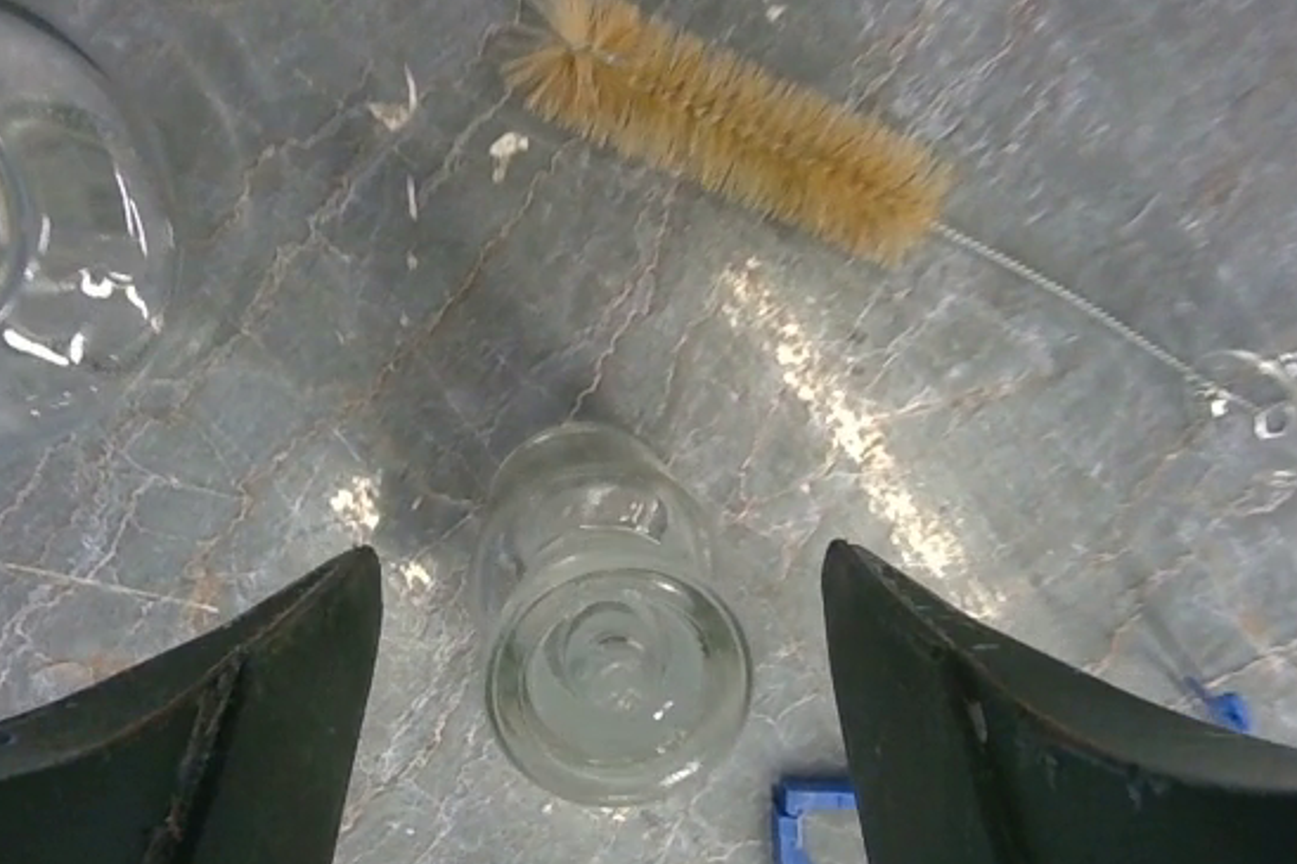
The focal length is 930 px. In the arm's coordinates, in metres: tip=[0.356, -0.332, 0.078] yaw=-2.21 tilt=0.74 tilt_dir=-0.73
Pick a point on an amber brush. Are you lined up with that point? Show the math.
Amber brush: pixel (611, 72)
Where the gripper would land if lowered straight down: (601, 569)
Offset right in the image ≈ 0.006 m
Offset up in the image ≈ 0.087 m
Image right, in the arm's axes = (cos(yaw), sin(yaw)) = (cos(-2.21), sin(-2.21)) = (-0.597, -0.803)
Image up, in the arm's axes = (-sin(yaw), cos(yaw)) = (0.803, -0.597)
Move = offset right × image right + offset up × image up = 0.006 × (-0.597, -0.803) + 0.087 × (0.803, -0.597) = (0.066, -0.057) m
Goal = tip + move = (0.356, -0.332) + (0.066, -0.057) = (0.422, -0.389) m
Length of the move = √(0.066² + (-0.057)²) = 0.087 m
Lined up (within 0.02 m)? 0.087 ≥ 0.02, so no
